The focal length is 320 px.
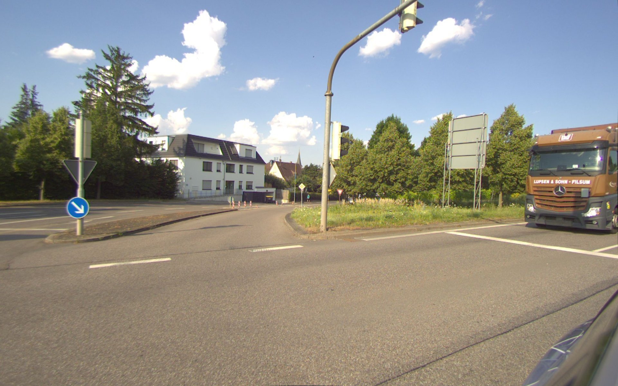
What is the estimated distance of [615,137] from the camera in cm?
1066

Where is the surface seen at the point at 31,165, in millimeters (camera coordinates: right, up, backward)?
(-22314, 1844, -26054)

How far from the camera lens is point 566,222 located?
11.4 metres

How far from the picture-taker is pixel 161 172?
1630 inches

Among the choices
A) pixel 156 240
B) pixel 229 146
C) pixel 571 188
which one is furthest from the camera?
pixel 229 146

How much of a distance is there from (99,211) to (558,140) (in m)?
25.3

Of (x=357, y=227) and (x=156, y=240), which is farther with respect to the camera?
(x=357, y=227)

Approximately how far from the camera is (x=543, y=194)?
11.9 meters

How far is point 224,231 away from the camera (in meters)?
11.5

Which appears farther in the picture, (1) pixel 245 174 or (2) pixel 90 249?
(1) pixel 245 174

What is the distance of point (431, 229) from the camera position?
11296mm

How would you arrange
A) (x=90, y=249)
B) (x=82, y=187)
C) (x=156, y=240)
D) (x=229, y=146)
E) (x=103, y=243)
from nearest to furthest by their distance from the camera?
(x=90, y=249)
(x=103, y=243)
(x=156, y=240)
(x=82, y=187)
(x=229, y=146)

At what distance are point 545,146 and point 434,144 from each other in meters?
20.8

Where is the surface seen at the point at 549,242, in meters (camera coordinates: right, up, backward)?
(6.75, -1.42, -8.82)

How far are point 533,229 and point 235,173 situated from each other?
5035cm

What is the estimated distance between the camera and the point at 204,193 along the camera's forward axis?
169 feet

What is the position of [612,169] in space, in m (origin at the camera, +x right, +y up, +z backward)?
(10.16, 0.62, -10.56)

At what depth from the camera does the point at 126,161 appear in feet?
114

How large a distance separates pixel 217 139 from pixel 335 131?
4903 cm

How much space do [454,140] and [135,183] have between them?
3460 cm

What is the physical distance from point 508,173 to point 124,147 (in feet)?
122

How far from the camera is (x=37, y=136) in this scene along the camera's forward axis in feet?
88.7

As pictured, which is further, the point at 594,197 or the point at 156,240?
the point at 594,197
